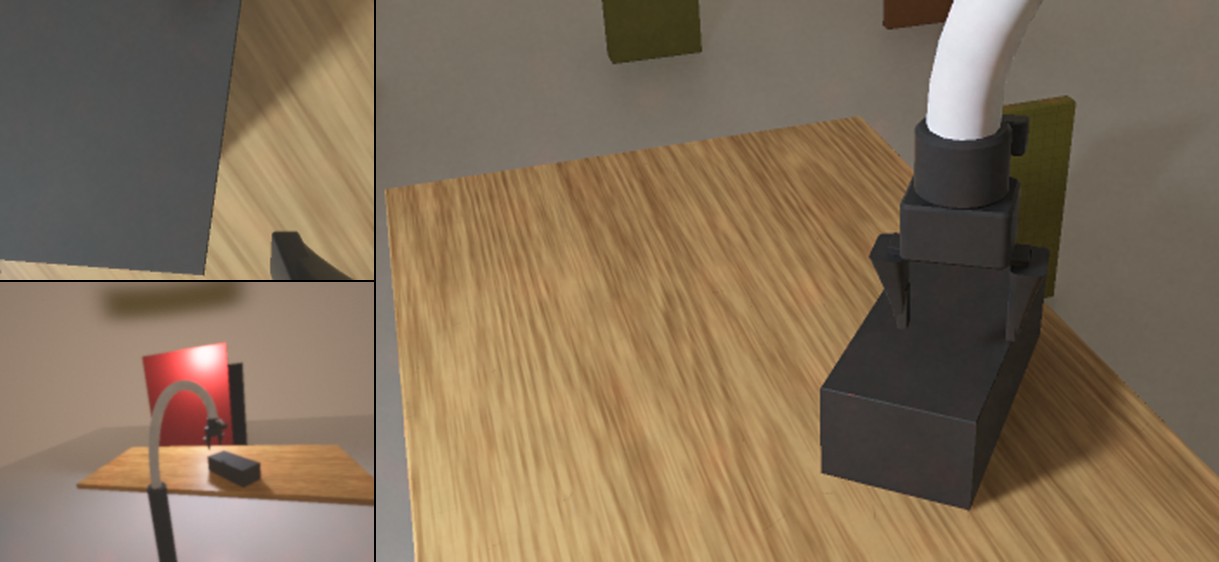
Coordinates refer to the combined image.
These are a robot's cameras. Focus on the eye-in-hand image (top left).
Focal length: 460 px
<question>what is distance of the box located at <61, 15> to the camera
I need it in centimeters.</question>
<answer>The box located at <61, 15> is at a depth of 14.5 cm.</answer>
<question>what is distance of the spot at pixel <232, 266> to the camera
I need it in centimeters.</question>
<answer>The spot at pixel <232, 266> is at a depth of 27.0 cm.</answer>
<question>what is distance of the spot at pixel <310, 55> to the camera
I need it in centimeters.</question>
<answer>The spot at pixel <310, 55> is at a depth of 23.5 cm.</answer>
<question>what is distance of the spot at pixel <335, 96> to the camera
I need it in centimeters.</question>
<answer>The spot at pixel <335, 96> is at a depth of 24.3 cm.</answer>
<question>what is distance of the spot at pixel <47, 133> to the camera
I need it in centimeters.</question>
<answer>The spot at pixel <47, 133> is at a depth of 15.7 cm.</answer>
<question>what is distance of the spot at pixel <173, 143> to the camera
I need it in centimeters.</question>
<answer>The spot at pixel <173, 143> is at a depth of 16.1 cm.</answer>
